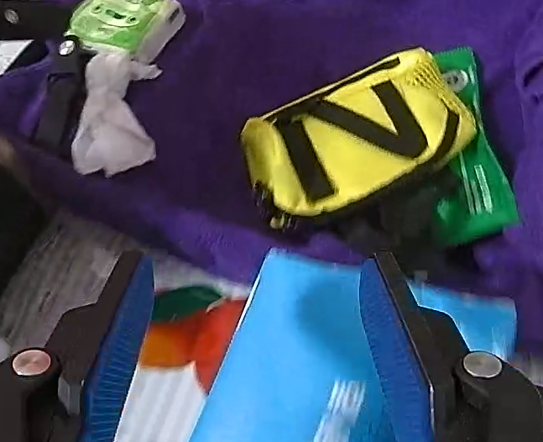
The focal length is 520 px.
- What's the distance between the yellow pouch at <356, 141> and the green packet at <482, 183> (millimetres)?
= 60
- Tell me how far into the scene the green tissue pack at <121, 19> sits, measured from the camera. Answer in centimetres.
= 31.5
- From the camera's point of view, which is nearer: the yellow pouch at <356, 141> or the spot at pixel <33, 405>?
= spot at pixel <33, 405>
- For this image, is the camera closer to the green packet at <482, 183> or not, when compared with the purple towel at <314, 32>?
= yes
